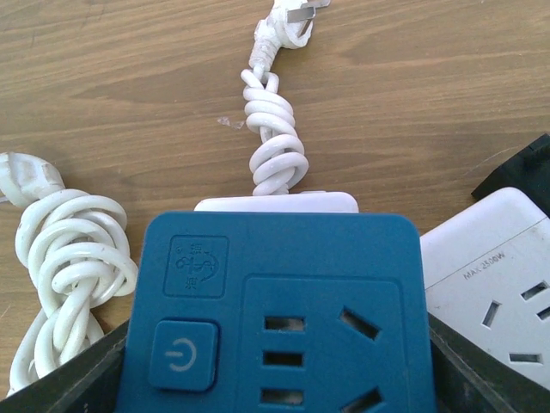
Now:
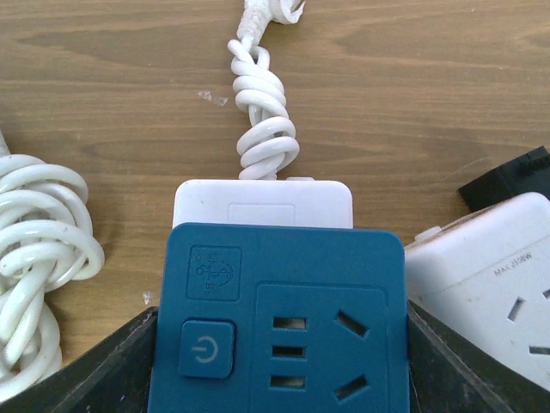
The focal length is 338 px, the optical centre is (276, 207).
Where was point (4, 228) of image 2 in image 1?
[55, 251]
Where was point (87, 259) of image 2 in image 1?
[125, 277]
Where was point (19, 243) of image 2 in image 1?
[68, 263]
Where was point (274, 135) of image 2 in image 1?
[281, 152]
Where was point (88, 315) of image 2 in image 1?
hidden
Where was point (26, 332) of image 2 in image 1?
[75, 342]
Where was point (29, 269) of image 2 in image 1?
[76, 286]
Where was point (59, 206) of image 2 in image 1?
[100, 231]
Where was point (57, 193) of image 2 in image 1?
[98, 219]
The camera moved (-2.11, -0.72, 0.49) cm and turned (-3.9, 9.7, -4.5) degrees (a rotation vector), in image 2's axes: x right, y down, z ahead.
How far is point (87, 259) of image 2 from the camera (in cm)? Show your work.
Same point in image 1: (125, 277)
Lens distortion: small
Without the rotation = (125, 277) rotated by (3.9, -9.7, 4.5) degrees = (47, 244)
Shift in x = 47 - 87 = -40 px
Pixels from centre = 47 - 276 = -229 px
Depth = (focal length × move right - pixels from centre × move ahead) / shift = (338 × (-2.11) - (-229) × 0.49) / (-40) = (-713.18 - (-112.21)) / (-40) = -600.97 / (-40) = 15.0 cm
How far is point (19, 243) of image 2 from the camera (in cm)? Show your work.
Same point in image 1: (68, 263)
Lens distortion: small
Without the rotation = (68, 263) rotated by (3.9, -9.7, 4.5) degrees = (-22, 225)
Shift in x = -22 - 19 = -41 px
Pixels from centre = -22 - 276 = -298 px
Depth = (focal length × move right - pixels from centre × move ahead) / shift = (338 × (-2.11) - (-298) × 0.49) / (-41) = (-713.18 - (-146.02)) / (-41) = -567.16 / (-41) = 13.8 cm
